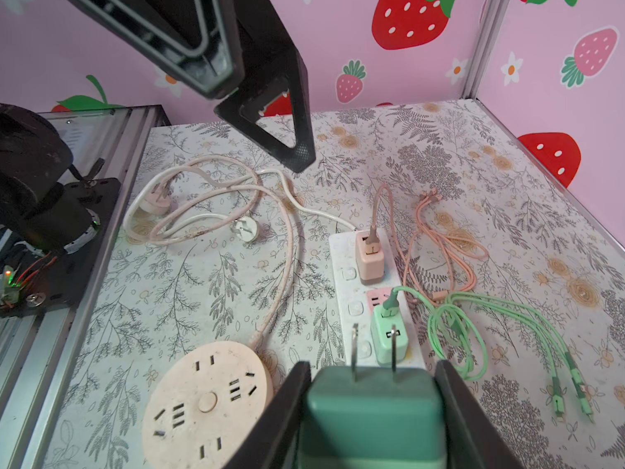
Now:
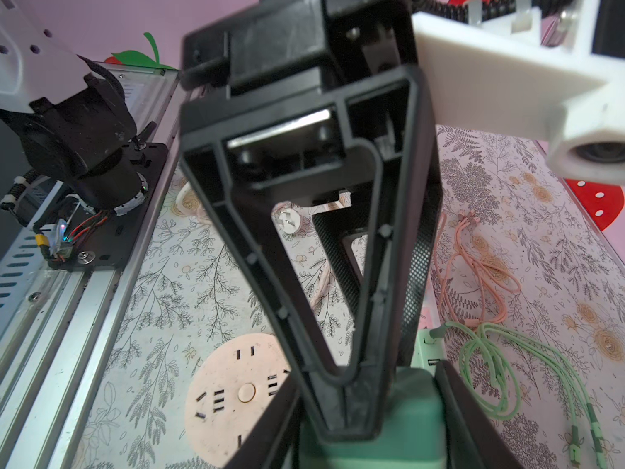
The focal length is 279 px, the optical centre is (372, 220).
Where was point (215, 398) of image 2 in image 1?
[174, 414]
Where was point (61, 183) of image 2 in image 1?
[10, 232]
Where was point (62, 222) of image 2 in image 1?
[8, 268]
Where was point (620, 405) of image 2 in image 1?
[600, 349]
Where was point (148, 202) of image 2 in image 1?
[101, 236]
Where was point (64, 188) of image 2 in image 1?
[14, 237]
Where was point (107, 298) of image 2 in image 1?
[61, 336]
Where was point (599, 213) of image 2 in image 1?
[561, 171]
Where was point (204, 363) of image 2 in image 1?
[162, 381]
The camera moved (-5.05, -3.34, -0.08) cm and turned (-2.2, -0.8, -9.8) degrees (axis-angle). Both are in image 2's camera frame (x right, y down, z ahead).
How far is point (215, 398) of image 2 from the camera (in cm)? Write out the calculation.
Same point in image 1: (174, 414)
Lens distortion: small, but non-square pixels can throw off triangulation
Estimated depth ≈ 24.9 cm
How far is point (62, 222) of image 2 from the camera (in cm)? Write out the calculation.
Same point in image 1: (8, 268)
Lens distortion: small
With the camera's turn undone = (8, 268) rotated by (2.2, 0.8, 9.8) degrees = (17, 195)
Parallax in x = 17 − 62 = -45 px
Pixels from centre = 17 − 372 = -355 px
Depth = (focal length × move right − pixels from centre × move ahead) / parallax = (279 × (-5.05) − (-355) × (-0.08)) / (-45) = (-1408.95 − 28.4) / (-45) = -1437.35 / (-45) = 31.9 cm
